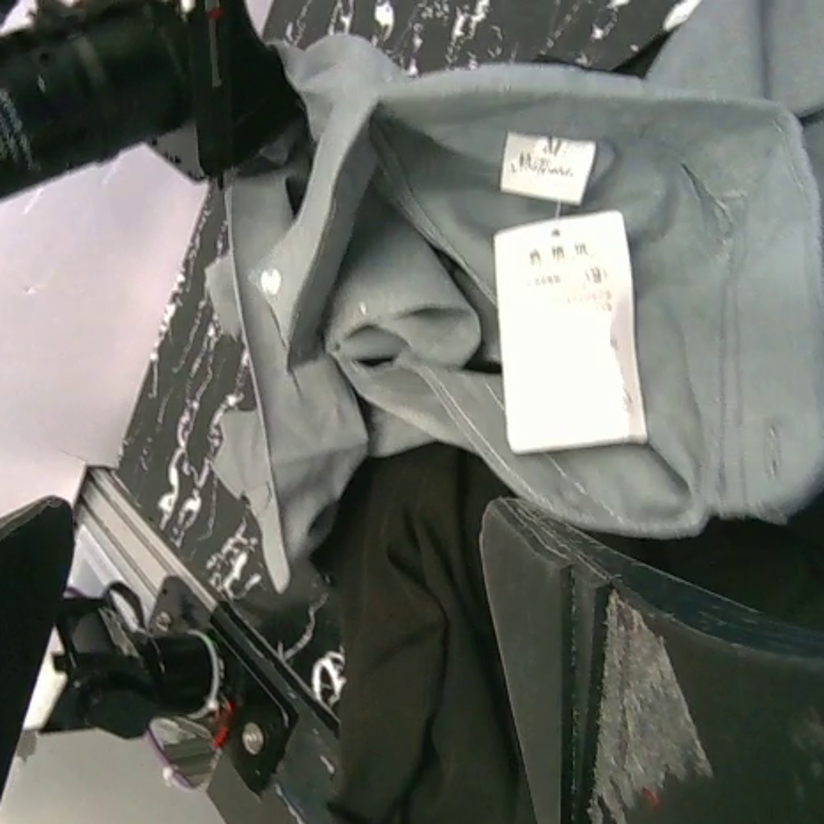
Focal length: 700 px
Under 80 millimeters from my fingertips to the white label at pixel (x=566, y=299)?
1: No
2: Yes
1: No
Under 120 millimeters from my fingertips to the plain grey button-up shirt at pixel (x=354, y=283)?
1: Yes
2: No
2: No
